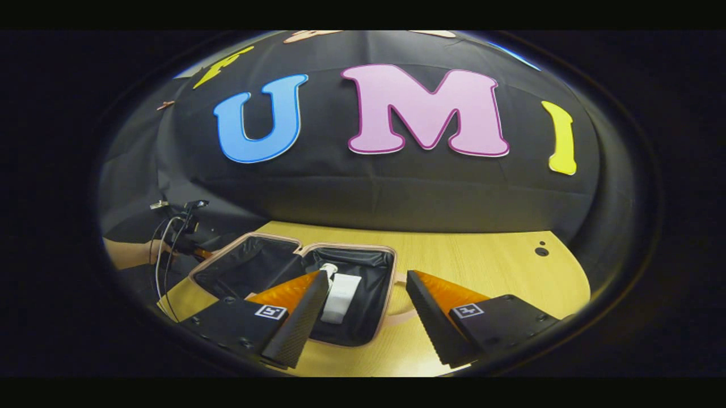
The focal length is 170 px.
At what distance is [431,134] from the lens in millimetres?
301

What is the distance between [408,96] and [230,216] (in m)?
0.74

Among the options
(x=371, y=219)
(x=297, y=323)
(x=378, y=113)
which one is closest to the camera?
(x=297, y=323)

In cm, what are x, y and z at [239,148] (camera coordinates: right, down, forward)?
(-36.8, -23.2, 35.7)

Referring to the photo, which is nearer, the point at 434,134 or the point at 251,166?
the point at 434,134

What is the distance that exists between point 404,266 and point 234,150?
0.63m

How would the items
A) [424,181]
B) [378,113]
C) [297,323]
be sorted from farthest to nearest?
[424,181]
[378,113]
[297,323]

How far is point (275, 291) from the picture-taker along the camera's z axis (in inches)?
3.88

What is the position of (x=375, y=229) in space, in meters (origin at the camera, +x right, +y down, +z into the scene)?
(0.039, 0.042, 0.553)

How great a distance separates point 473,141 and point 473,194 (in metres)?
0.17

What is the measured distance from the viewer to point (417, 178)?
38.7cm

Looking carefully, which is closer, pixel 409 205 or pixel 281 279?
pixel 281 279

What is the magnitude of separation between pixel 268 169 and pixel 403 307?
0.52 m

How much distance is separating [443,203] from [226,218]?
776 millimetres

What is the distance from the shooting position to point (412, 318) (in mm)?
257

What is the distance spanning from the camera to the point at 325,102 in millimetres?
278

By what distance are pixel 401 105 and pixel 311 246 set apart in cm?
44.2

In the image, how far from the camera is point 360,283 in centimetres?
34.9

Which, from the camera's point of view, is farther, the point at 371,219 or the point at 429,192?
the point at 371,219

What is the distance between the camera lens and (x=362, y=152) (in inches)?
14.17

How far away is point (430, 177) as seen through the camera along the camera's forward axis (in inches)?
14.88

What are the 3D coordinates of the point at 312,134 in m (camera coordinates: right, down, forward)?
(-0.116, -0.218, 0.336)

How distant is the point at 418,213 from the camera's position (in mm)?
469
